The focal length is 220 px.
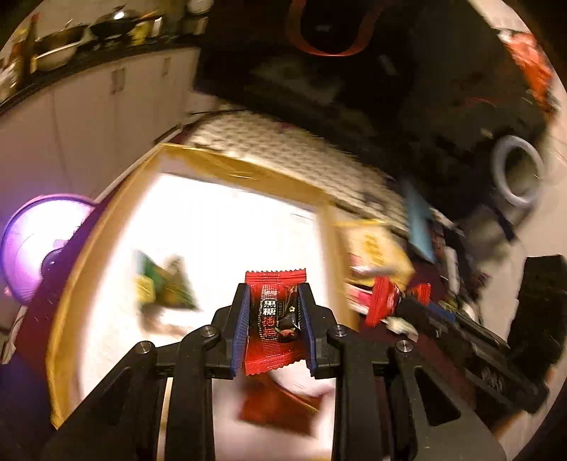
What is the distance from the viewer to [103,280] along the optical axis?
0.148 meters

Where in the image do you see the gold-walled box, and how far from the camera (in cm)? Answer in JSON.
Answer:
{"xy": [248, 170], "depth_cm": 26.9}

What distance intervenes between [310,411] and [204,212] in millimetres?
227

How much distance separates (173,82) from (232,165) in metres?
1.342

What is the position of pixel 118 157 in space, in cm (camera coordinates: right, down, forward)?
(-87.6, -42.7, 95.6)

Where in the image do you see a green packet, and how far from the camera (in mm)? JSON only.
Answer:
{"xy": [167, 284], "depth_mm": 157}

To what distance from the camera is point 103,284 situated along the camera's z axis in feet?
0.480

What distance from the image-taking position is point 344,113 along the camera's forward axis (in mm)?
328

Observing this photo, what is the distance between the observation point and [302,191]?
0.948 ft

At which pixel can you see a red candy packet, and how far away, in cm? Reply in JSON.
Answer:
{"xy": [271, 321], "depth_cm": 11.2}

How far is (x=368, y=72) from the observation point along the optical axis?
251mm

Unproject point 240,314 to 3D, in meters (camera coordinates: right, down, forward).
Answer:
(-0.015, 0.036, 0.092)

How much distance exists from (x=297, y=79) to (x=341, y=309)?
0.342 m

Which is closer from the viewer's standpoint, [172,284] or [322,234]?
[172,284]

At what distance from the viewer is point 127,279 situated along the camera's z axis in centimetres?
16.1

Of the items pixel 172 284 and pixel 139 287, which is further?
pixel 172 284

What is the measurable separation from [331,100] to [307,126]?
0.070 metres

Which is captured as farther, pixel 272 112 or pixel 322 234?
pixel 272 112

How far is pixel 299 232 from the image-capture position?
277 millimetres

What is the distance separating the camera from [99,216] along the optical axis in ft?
0.594

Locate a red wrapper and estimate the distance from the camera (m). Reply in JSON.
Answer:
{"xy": [280, 408], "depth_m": 0.127}
